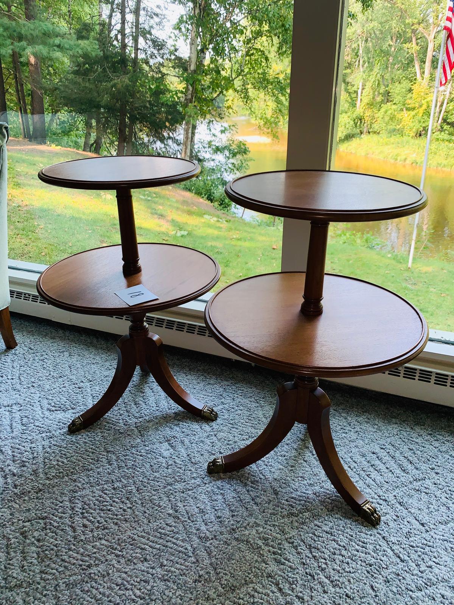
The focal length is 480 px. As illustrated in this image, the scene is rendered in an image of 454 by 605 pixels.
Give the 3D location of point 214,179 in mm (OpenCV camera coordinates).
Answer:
(-54, -526, 2041)

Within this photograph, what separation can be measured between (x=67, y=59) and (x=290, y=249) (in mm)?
1299

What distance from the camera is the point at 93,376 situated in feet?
6.77

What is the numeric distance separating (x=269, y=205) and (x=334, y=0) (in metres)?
0.90

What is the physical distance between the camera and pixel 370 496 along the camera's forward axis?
148cm

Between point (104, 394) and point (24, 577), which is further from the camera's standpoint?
point (104, 394)

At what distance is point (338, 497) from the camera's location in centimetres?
149

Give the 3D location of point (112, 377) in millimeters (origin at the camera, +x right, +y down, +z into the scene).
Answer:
(-460, 304, 1925)

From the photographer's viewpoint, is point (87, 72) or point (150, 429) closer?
point (150, 429)

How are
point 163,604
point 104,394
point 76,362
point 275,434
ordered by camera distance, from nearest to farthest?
point 163,604, point 275,434, point 104,394, point 76,362

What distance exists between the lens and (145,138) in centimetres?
207

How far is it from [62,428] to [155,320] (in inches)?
25.8

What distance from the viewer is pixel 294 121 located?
5.62 feet

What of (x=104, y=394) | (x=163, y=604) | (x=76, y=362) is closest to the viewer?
(x=163, y=604)

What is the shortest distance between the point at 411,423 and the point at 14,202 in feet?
7.23

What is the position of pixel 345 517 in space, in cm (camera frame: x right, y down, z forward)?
(35, 64, 142)

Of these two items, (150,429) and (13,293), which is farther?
(13,293)

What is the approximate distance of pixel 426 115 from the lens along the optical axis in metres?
1.63

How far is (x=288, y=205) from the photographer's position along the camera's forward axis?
3.56 feet

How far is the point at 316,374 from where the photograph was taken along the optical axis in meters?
1.13

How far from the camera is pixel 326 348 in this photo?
1.21 meters

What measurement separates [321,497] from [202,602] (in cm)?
48

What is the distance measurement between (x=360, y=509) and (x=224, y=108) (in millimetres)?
1526
